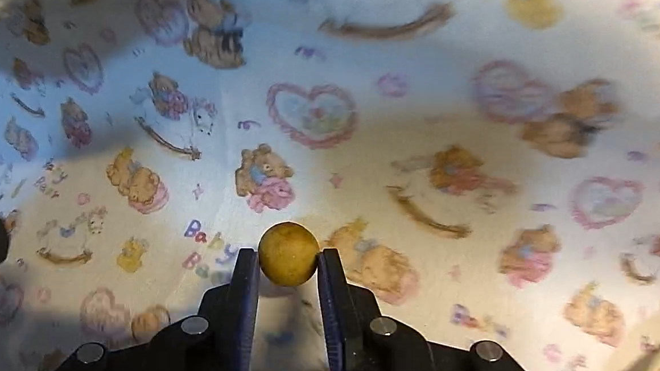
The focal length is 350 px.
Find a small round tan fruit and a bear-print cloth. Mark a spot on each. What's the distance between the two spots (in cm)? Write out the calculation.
Small round tan fruit: pixel (289, 248), depth ≈ 11.7 cm
Bear-print cloth: pixel (422, 76), depth ≈ 10.2 cm
Difference across the image ≈ 7.0 cm
Depth difference = 11.7 - 10.2 = 1.5 cm
Distance = √(difference across the image² + depth difference²) = √(7.0² + 1.5²) = 7.2 cm
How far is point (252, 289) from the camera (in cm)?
9.7
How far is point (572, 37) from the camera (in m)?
0.068
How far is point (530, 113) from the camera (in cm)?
9.3
